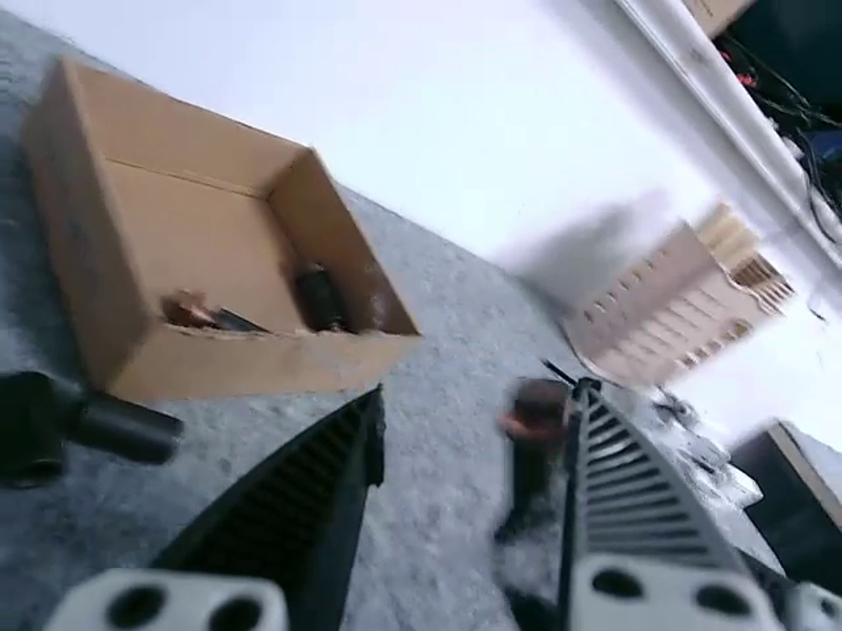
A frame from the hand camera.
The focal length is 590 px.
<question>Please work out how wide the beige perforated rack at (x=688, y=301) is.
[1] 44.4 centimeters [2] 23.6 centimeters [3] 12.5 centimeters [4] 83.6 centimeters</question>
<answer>[3]</answer>
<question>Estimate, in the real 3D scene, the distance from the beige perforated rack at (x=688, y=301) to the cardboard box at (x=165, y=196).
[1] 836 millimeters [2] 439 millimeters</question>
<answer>[2]</answer>
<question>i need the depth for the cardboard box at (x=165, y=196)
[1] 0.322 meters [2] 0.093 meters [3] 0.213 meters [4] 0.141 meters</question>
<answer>[1]</answer>
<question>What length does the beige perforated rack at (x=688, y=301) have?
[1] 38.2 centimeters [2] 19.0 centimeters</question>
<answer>[2]</answer>
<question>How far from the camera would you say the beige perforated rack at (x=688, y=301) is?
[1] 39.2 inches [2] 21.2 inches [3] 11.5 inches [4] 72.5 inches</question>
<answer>[2]</answer>
